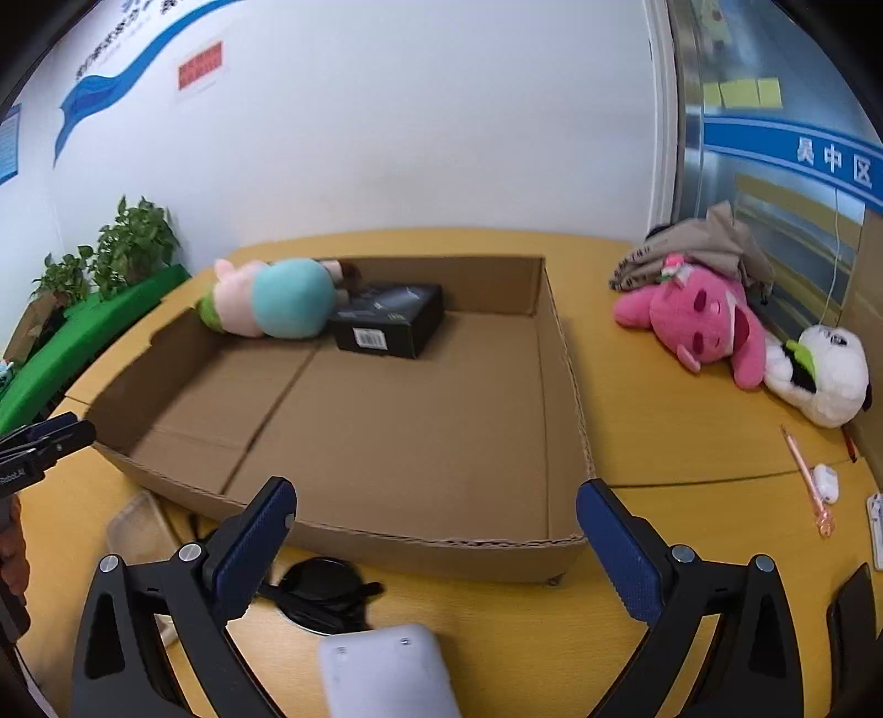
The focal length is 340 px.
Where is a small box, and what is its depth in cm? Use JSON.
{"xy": [393, 320], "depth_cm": 33.3}
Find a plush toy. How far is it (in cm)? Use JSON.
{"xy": [290, 297], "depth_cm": 35.0}
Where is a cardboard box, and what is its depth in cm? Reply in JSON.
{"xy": [452, 462], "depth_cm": 24.9}
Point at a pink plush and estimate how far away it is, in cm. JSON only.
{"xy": [697, 312], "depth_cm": 28.2}
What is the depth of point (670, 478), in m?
0.217
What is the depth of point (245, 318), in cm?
36.4
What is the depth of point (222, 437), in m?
0.273
